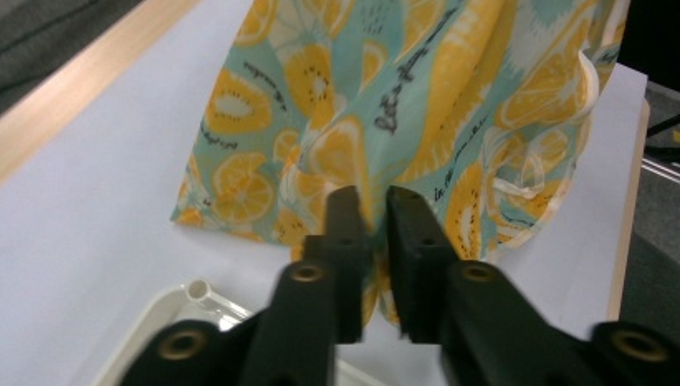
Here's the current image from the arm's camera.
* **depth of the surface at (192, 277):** 28.2 cm
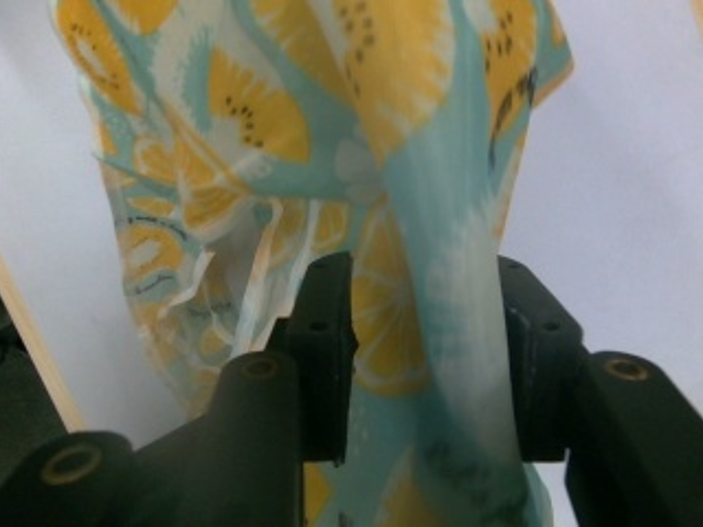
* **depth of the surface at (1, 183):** 31.9 cm
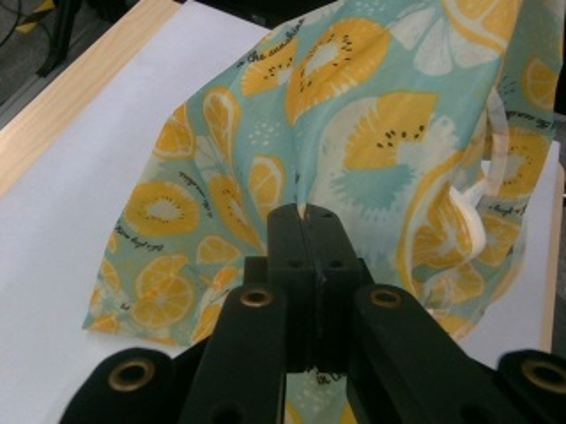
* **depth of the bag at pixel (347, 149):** 11.7 cm
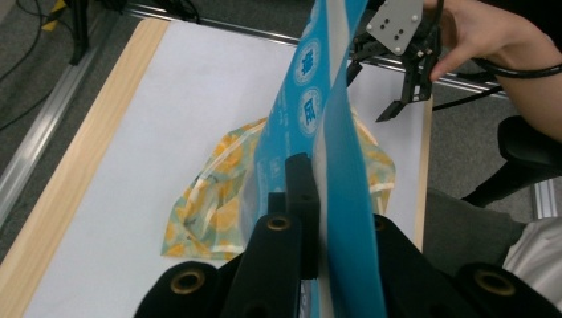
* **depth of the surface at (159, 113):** 47.8 cm
